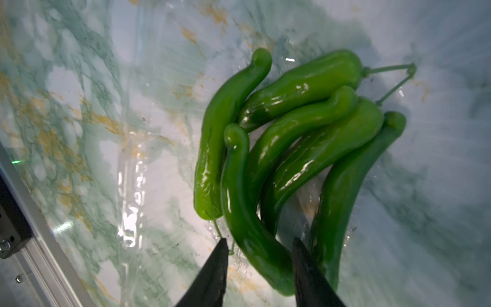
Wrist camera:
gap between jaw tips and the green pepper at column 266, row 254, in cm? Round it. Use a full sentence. The distance separating the green pepper at column 266, row 254 from the fingertips is 1 centimetre.
